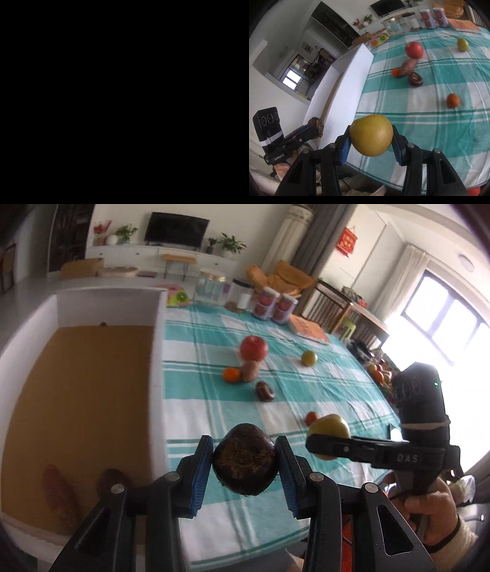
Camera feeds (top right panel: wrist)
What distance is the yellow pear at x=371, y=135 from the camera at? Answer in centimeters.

8.0 centimeters

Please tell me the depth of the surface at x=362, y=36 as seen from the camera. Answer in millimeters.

2204 millimeters

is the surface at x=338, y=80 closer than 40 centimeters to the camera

No

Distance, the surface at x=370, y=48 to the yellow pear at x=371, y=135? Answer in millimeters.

579 millimeters

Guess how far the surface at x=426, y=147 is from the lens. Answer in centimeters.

15.0 centimeters

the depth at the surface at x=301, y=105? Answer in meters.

1.621 meters

